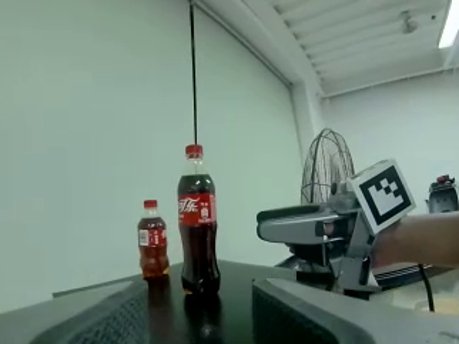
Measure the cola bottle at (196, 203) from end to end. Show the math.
True size ≈ 23.4 cm
Edges: (194, 144), (201, 293)
Apparent size = sqrt((201 - 194)^2 + (293 - 144)^2) = 149 px
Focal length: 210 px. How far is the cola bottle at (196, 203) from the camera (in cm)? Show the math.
Distance = focal length * true size / apparent size = 210 * 23.4 / 149 = 33.0 cm
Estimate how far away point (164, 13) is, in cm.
103.4
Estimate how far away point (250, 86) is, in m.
1.655
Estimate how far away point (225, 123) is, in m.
1.346
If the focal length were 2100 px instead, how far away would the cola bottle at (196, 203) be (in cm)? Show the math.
Distance = focal length * true size / apparent size = 2100 * 23.4 / 149 = 329.8 cm
